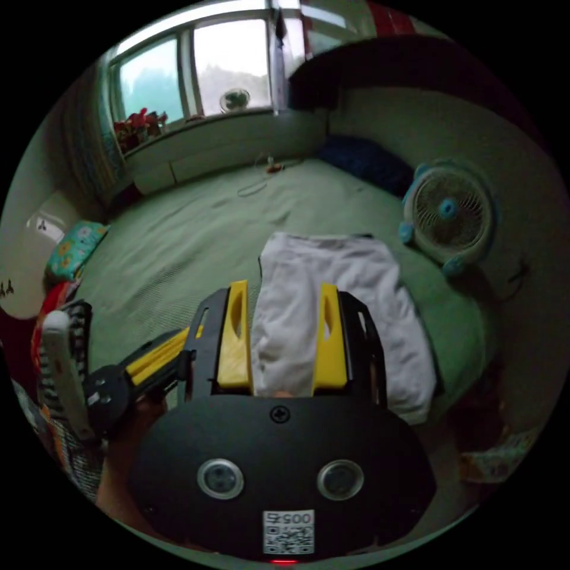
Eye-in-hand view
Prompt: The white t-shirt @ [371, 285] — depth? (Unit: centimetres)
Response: Looks like 33.0 centimetres.

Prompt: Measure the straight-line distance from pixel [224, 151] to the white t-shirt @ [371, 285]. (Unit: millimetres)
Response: Estimated: 1642 millimetres.

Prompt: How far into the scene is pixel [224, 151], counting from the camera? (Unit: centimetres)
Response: Approximately 113.7 centimetres.

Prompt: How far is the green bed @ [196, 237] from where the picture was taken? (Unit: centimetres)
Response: Its depth is about 57.1 centimetres.

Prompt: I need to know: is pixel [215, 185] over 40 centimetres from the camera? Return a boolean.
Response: True

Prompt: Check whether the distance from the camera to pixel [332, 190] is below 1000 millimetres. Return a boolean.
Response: True

